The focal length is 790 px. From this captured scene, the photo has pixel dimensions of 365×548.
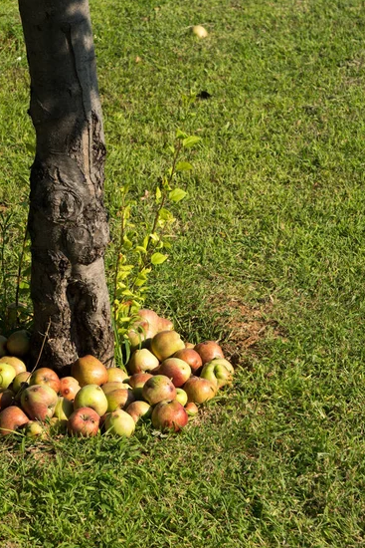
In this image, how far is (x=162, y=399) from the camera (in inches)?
139

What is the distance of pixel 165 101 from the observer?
21.1ft

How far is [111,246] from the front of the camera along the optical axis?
4.75 m

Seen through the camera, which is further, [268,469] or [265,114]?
[265,114]

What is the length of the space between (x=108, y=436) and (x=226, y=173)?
8.63 feet

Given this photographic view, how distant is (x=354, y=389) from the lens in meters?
3.76

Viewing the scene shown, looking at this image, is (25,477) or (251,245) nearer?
(25,477)

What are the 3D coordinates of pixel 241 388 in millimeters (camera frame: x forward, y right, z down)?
(3821, 282, 547)

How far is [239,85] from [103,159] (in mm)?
3599

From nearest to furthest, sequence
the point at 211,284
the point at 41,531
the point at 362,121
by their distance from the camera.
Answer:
the point at 41,531, the point at 211,284, the point at 362,121

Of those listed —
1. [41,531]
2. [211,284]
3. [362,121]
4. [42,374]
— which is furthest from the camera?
[362,121]

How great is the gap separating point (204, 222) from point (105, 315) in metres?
1.59

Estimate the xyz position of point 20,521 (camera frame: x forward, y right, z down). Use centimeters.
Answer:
(307, -62, 95)

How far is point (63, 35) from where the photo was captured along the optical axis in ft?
10.1

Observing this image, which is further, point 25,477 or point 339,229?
point 339,229

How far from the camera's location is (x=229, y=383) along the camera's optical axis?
3.80m

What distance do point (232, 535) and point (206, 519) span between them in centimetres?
12

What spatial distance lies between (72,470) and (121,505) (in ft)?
0.89

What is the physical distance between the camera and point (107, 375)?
3.71 metres

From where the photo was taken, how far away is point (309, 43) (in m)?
7.35

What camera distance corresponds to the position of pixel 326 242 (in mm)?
4858

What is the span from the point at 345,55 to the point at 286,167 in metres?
2.09

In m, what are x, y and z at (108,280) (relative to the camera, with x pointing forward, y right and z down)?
(4.19, -0.39, 0.03)
